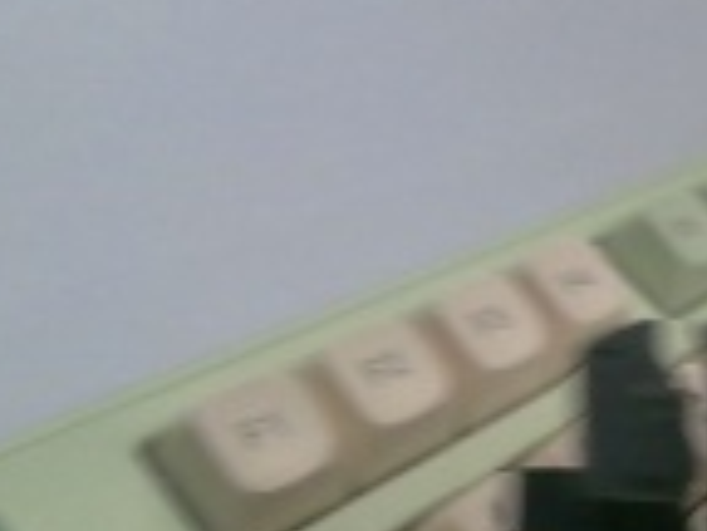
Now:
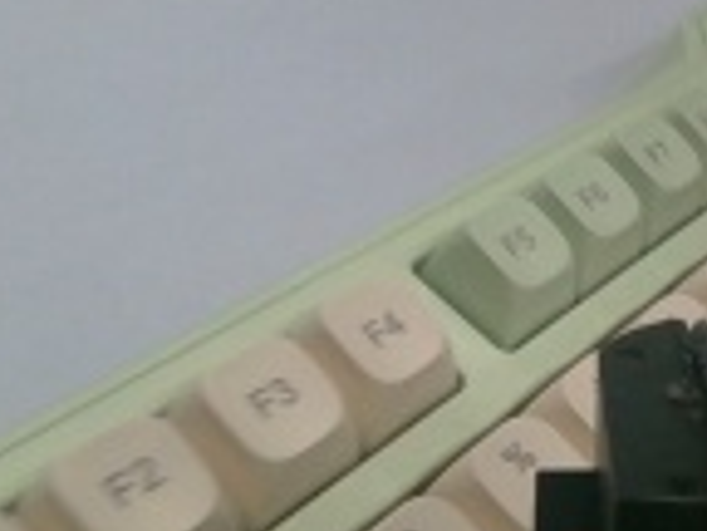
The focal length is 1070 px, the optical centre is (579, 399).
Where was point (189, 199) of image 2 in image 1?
[388, 187]
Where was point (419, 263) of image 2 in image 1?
[603, 237]
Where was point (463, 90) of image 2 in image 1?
[621, 120]
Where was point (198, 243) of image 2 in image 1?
[396, 223]
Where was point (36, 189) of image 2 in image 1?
[266, 167]
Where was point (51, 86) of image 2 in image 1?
[278, 86]
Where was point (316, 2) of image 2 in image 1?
[496, 37]
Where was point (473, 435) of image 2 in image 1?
hidden
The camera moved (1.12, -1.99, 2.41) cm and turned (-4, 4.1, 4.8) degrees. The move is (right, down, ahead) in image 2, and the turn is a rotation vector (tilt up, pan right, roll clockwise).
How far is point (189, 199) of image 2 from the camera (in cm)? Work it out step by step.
Match in image 1: (388, 187)
Lens distortion: small
Without the rotation = (388, 187) rotated by (4, -4.1, -4.8) degrees = (283, 125)
Parallax in x = 283 - 189 = 94 px
Pixels from centre = 283 - 579 = -296 px
Depth = (focal length * move right - pixels from centre * move ahead) / parallax = (1070 * 1.12 - (-296) * 2.41) / 94 = (1198.4 - (-713.36)) / 94 = 1911.76 / 94 = 20.3 cm
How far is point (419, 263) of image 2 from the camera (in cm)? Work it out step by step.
Match in image 1: (603, 237)
Lens distortion: small
Without the rotation = (603, 237) rotated by (4, -4.1, -4.8) degrees = (509, 161)
Parallax in y = 161 - 263 = -102 px
Pixels from centre = 161 - 399 = -238 px
Depth = (focal length * move down - pixels from centre * move ahead) / parallax = (1070 * (-1.99) - (-238) * 2.41) / (-102) = (-2129.3 - (-573.58)) / (-102) = -1555.72 / (-102) = 15.3 cm
